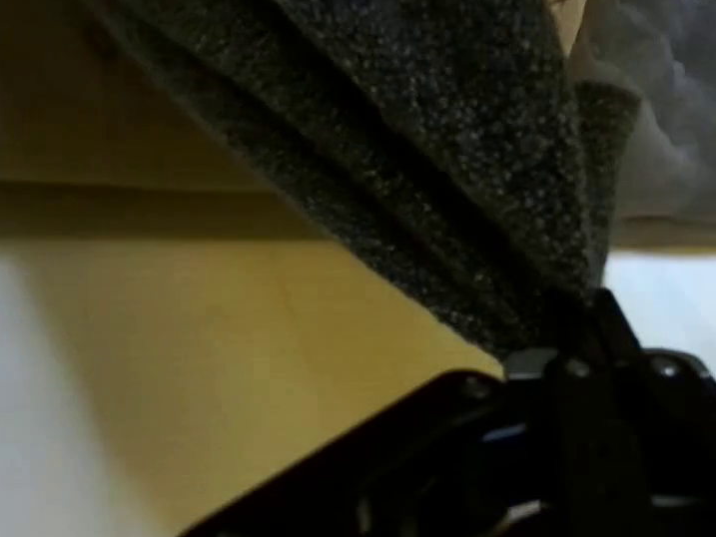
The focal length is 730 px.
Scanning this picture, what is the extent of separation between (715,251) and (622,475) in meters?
1.08

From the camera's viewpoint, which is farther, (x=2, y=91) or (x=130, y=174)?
(x=130, y=174)

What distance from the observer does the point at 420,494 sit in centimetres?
11.2

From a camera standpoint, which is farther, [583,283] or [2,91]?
[2,91]

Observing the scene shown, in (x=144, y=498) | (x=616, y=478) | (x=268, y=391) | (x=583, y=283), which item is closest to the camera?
(x=616, y=478)

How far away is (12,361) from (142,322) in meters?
0.09

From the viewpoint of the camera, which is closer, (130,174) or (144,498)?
(144,498)

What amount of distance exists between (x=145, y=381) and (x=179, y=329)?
0.179 ft

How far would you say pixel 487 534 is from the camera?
0.396ft

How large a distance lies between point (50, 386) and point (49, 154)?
0.559 feet

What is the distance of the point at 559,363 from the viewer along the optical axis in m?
0.13

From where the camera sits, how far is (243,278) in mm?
675

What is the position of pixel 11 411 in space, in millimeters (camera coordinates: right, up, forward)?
(-232, -97, 535)

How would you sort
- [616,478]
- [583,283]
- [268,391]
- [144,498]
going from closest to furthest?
[616,478] < [583,283] < [144,498] < [268,391]

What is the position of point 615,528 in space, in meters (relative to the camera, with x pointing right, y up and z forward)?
(0.029, -0.029, 0.079)

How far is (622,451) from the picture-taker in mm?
95

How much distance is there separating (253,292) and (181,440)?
0.507ft

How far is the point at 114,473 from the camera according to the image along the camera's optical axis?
1.739 feet

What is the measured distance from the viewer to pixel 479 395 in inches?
4.67

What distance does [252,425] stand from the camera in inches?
23.14

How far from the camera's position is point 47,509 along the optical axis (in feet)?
1.65

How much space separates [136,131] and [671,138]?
0.62m

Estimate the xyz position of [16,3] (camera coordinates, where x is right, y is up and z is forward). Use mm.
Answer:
(-235, 185, 539)
